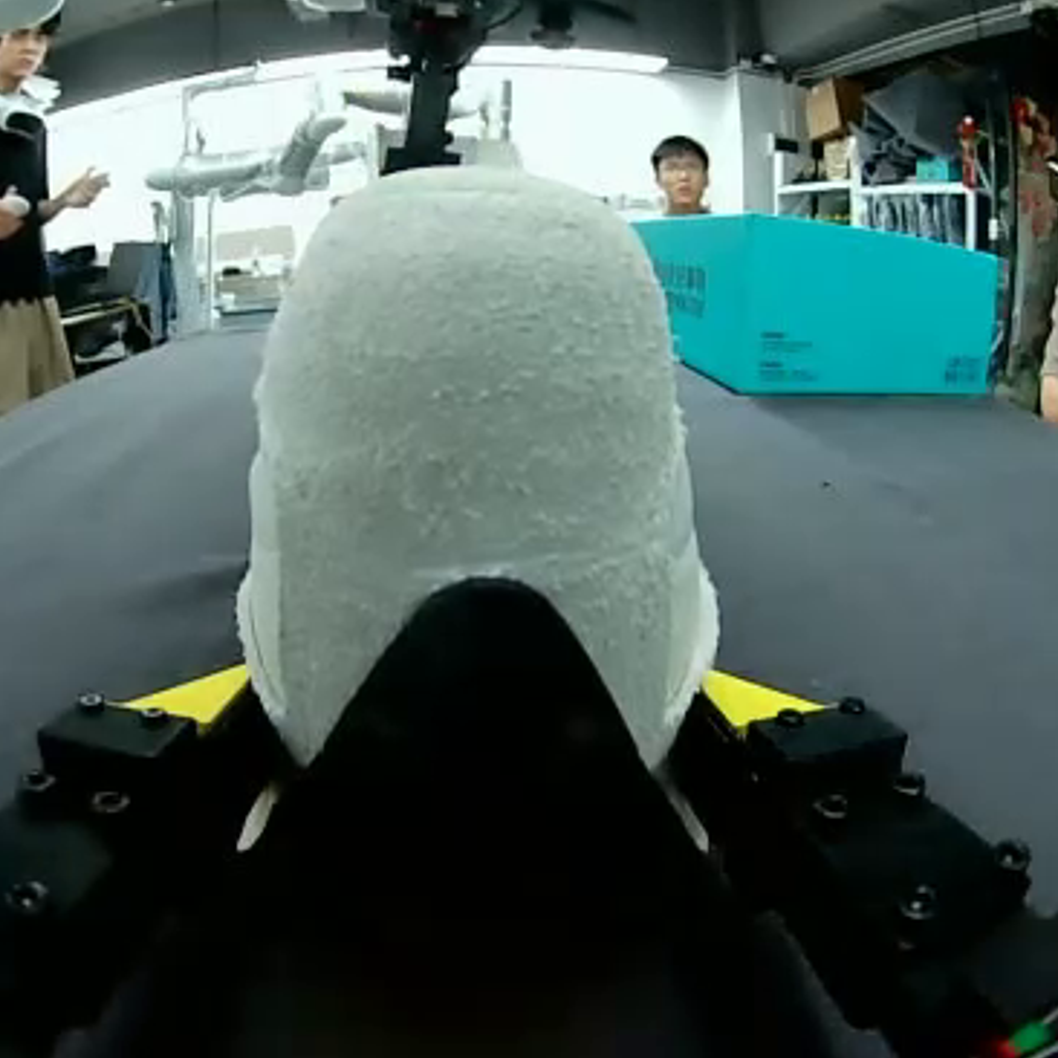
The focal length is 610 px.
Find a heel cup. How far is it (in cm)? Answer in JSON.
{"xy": [475, 437], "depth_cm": 7.1}
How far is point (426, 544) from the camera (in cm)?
7.2
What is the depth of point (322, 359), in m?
0.072
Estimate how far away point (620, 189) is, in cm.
432.7
